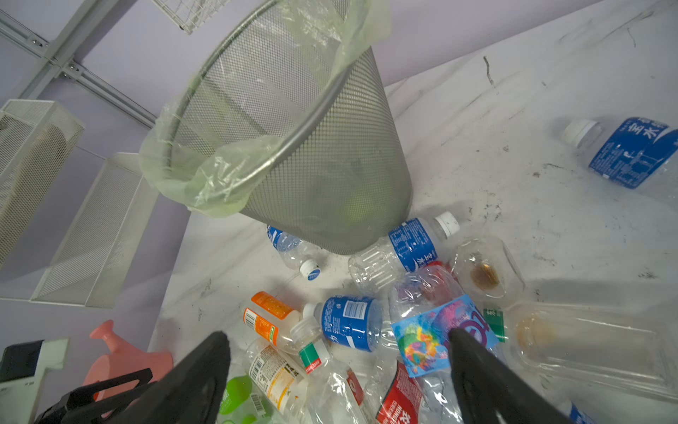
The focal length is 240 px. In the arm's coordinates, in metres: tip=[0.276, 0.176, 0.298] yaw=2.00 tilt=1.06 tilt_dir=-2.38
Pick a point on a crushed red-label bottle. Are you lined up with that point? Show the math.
Crushed red-label bottle: at (403, 399)
Spot straight below the gripper: (426, 342)
Gap right in the image ≈ -0.044 m
Gap up in the image ≈ -0.051 m
Image right, in the arm's axes = (cos(yaw), sin(yaw)) = (cos(2.00), sin(2.00)) = (-0.416, 0.909)
Image up, in the arm's axes = (-sin(yaw), cos(yaw)) = (-0.909, -0.416)
Move = gap right × image right + gap up × image up = -0.044 × (-0.416, 0.909) + (-0.051) × (-0.909, -0.416) = (0.065, -0.019) m
New position = tip + move = (0.276, 0.176) + (0.065, -0.019) = (0.341, 0.157) m
Length of the move = √(0.065² + (-0.019)²) = 0.068 m
Lined up (within 0.02 m)? 0.068 ≥ 0.02, so no
